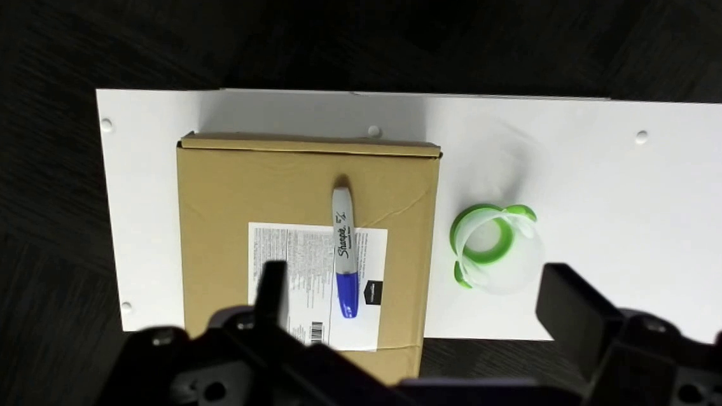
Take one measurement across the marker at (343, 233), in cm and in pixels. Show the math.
True span ≈ 13.4 cm
Edges: (340, 187), (349, 317)
Apparent span = √((349 - 340)² + (317 - 187)²) = 130 px
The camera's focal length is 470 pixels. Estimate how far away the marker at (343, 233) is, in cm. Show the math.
Depth = focal length × true span / apparent span = 470 × 13.4 / 130 = 48.4 cm
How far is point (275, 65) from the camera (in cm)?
107.8
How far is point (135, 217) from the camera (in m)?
0.55
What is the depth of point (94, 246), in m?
1.20
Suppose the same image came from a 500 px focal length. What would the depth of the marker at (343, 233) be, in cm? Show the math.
Depth = focal length × true span / apparent span = 500 × 13.4 / 130 = 51.5 cm
